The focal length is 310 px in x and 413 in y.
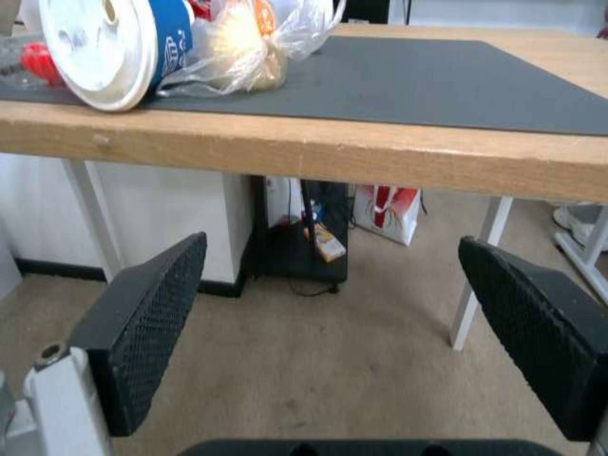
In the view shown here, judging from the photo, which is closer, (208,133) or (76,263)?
(208,133)

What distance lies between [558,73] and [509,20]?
8.974 ft

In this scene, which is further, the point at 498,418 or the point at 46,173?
the point at 46,173

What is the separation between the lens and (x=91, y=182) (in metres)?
0.98

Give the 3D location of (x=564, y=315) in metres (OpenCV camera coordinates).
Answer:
(0.064, 0.015, 0.075)

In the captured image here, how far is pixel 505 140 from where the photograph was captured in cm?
20.4

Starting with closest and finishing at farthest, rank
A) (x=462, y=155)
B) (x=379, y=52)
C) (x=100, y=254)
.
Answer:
(x=462, y=155), (x=379, y=52), (x=100, y=254)

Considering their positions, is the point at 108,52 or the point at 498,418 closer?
the point at 108,52

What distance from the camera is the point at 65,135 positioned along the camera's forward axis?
23.4 centimetres

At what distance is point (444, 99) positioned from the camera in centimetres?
27.1

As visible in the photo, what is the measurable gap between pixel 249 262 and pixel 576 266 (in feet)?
4.62

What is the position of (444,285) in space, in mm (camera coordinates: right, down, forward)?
(567, 165, 1242)

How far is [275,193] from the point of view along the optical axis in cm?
120.7

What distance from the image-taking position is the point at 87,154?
0.24 meters

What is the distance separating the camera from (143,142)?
224 millimetres

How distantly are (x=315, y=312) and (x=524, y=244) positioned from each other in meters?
1.07

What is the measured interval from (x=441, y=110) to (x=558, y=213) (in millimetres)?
1800

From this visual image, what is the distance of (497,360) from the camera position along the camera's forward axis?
3.270ft

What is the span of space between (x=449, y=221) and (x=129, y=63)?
5.318 ft

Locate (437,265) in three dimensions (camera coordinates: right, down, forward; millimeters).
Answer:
(580, 111, 1330)

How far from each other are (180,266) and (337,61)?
35.6cm

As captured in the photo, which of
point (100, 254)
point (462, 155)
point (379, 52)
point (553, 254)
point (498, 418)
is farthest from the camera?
point (553, 254)

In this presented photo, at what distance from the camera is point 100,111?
249 millimetres
